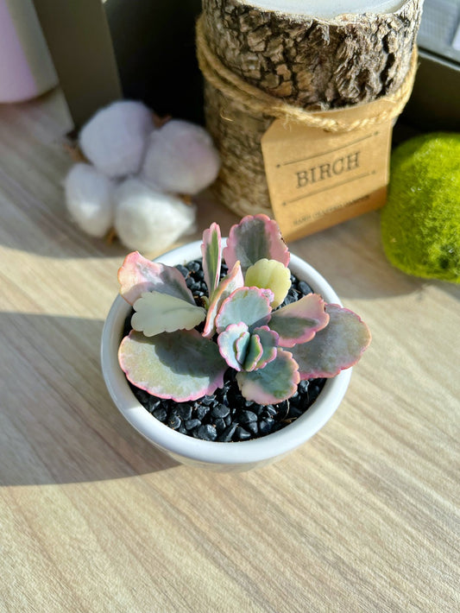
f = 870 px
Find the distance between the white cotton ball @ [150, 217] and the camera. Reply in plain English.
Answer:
The image puts the white cotton ball @ [150, 217] at a depth of 361 millimetres.
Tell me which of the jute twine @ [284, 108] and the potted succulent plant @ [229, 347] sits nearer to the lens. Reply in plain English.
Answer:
From the camera's viewpoint, the closer of the jute twine @ [284, 108] and the potted succulent plant @ [229, 347] is the potted succulent plant.
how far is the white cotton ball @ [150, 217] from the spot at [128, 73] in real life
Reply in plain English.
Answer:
The distance from the spot at [128, 73] to the white cotton ball @ [150, 217] is 68 millimetres.
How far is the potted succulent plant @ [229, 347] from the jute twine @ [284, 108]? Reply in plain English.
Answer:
The real-world distance between the potted succulent plant @ [229, 347] and the jute twine @ [284, 108] is approximately 105 millimetres.
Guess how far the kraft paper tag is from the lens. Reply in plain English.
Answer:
The kraft paper tag appears at a camera distance of 361 millimetres.
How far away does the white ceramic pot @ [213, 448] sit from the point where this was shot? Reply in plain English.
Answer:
The distance between the lens and the white ceramic pot @ [213, 448] is 278 millimetres.
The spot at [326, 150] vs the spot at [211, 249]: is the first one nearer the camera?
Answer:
No.
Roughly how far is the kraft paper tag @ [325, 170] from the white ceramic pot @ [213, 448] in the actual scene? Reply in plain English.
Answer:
Between the kraft paper tag @ [325, 170] and the white ceramic pot @ [213, 448], the distance is 139 millimetres.
